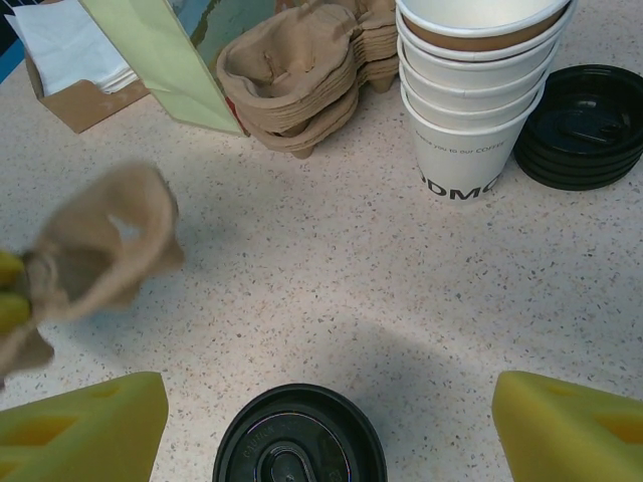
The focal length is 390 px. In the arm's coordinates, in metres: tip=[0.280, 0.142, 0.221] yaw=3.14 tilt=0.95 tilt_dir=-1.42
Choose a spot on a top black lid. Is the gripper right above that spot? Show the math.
Top black lid: pixel (588, 115)
Where the gripper would land: (390, 426)
Offset right in the image: about 0.174 m
Offset up in the image: about 0.213 m
Image right, in the arm's axes = (cos(yaw), sin(yaw)) = (cos(3.14), sin(3.14)) = (-1.000, 0.002)
Image up, in the arm's axes = (-sin(yaw), cos(yaw)) = (-0.002, -1.000)
Move = offset right * image right + offset up * image up = 0.174 * (-1.000, 0.002) + 0.213 * (-0.002, -1.000) = (-0.174, -0.213) m
Goal = tip + move = (0.280, 0.142) + (-0.174, -0.213) = (0.106, -0.071) m
Length of the move = sqrt((-0.174)^2 + (-0.213)^2) = 0.275 m
Lined up (within 0.02 m)? 0.275 >= 0.02, so no
